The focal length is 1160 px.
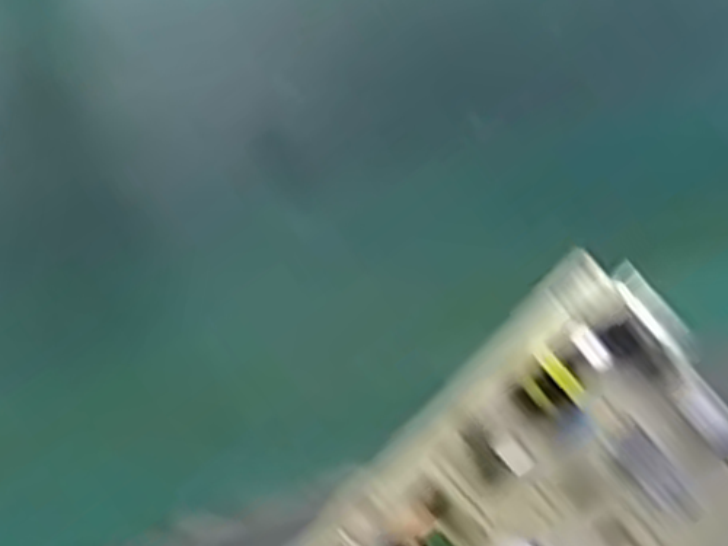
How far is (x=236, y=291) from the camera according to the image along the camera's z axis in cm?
68.9

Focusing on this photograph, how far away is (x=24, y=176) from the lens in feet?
2.17

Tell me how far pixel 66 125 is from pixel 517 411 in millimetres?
408

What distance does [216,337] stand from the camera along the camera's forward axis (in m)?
0.68

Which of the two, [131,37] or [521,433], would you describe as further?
[131,37]

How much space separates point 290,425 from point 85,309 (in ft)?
0.44

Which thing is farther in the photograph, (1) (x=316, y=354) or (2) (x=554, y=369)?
(1) (x=316, y=354)

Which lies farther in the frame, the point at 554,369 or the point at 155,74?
the point at 155,74

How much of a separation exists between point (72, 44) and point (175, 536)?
35.8cm

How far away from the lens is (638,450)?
0.35 meters

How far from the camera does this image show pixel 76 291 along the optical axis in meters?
0.67

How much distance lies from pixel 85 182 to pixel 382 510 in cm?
40.0

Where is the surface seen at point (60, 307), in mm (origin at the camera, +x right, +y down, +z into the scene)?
(-172, 20, 662)

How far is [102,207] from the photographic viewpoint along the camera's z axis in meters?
0.67

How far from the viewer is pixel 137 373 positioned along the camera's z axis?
66.7cm

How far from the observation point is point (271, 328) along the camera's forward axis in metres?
0.69

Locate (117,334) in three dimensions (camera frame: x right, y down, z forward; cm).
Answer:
(-14.1, 3.5, 66.7)

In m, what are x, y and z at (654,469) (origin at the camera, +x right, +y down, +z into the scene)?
(0.088, 0.060, 0.349)

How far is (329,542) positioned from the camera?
31.8 centimetres

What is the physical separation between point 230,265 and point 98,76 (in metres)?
0.13
